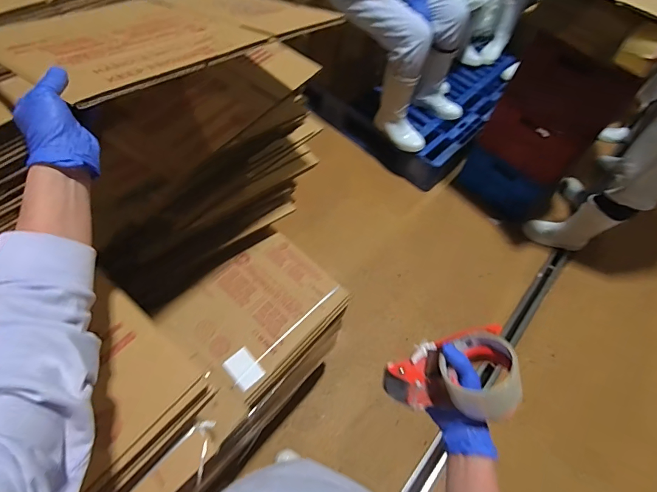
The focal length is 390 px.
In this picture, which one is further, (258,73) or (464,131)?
(464,131)

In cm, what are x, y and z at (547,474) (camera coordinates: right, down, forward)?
(69.7, 72.9, 122.1)

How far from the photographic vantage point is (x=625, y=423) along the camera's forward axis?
4.225 ft

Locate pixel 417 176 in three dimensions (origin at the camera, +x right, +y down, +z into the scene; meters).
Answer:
(0.404, -0.315, 1.737)

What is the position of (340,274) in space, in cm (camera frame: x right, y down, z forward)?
(4.9, 11.2, 153.9)

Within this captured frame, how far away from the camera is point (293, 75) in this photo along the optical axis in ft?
2.67

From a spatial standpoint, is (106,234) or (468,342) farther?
(106,234)

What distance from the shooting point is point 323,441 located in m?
1.23

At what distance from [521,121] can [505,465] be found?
126.1cm

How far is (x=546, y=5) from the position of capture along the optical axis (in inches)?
45.37

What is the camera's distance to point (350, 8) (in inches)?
53.58

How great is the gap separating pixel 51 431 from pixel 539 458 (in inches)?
55.65

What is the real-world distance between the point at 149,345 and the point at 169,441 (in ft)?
0.40

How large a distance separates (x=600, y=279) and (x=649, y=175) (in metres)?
0.49

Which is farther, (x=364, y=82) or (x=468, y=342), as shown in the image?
(x=364, y=82)

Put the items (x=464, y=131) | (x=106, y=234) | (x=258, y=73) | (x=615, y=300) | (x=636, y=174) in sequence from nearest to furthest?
(x=106, y=234) < (x=258, y=73) < (x=636, y=174) < (x=615, y=300) < (x=464, y=131)

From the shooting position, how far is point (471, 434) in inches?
17.26

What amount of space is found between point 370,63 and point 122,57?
4.455ft

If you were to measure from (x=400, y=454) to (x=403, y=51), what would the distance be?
4.308ft

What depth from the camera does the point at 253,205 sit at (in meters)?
0.82

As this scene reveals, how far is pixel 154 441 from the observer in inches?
18.39

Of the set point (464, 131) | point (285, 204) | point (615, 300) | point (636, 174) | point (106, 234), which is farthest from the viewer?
point (464, 131)

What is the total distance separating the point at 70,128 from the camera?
1.219 feet
